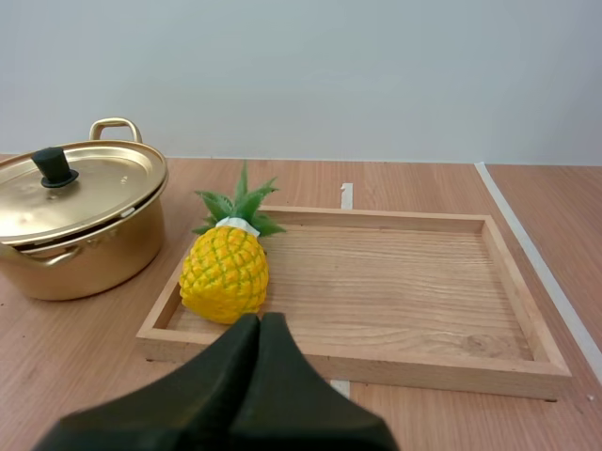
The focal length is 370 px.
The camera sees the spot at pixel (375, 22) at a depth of thirty-eight centimetres.
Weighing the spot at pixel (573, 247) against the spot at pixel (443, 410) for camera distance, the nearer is the spot at pixel (443, 410).
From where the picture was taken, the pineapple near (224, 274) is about twenty-three centimetres away.
